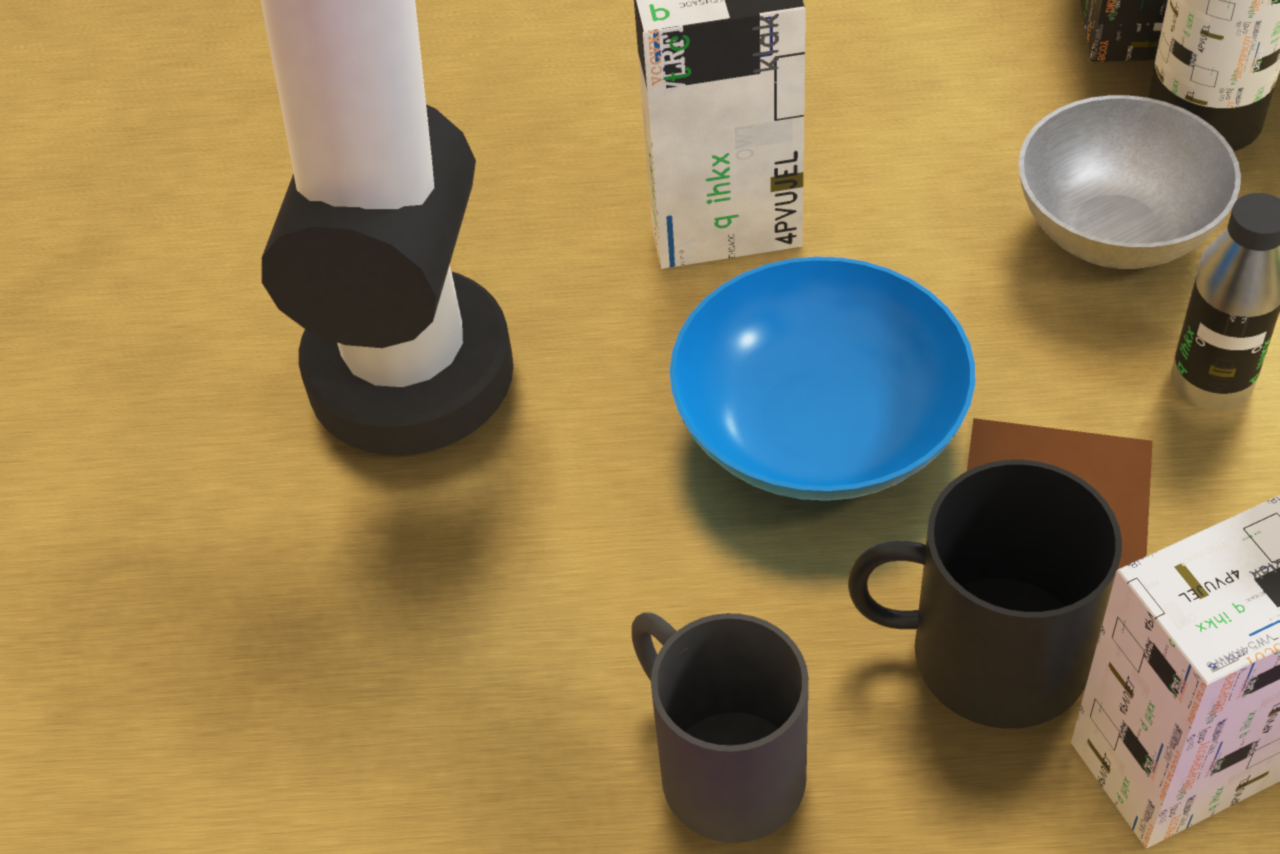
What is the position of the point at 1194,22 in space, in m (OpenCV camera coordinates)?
(0.337, -0.246, 1.093)

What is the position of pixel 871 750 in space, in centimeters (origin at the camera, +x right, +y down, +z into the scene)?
(11.8, 16.5, 91.5)

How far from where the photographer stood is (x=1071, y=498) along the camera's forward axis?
35.10 inches

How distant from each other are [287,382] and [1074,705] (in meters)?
0.499

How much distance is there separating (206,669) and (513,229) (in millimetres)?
355

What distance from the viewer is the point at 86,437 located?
42.30 inches

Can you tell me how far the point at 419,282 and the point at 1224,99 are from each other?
20.95 inches

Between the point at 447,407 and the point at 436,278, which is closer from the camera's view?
the point at 436,278

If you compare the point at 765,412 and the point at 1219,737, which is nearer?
the point at 1219,737

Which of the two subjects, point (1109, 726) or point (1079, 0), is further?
point (1079, 0)

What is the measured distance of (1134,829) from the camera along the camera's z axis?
0.877 metres

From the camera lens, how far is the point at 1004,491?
2.973 ft

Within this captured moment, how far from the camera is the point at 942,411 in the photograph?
1.020 m

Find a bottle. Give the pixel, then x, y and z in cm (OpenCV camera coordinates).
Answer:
[1232, 308], at (31.9, -6.4, 96.9)

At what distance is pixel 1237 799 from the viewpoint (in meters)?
0.881

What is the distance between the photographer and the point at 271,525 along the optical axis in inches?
40.39

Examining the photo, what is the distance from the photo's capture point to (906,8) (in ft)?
4.164

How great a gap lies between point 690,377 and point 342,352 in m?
0.203
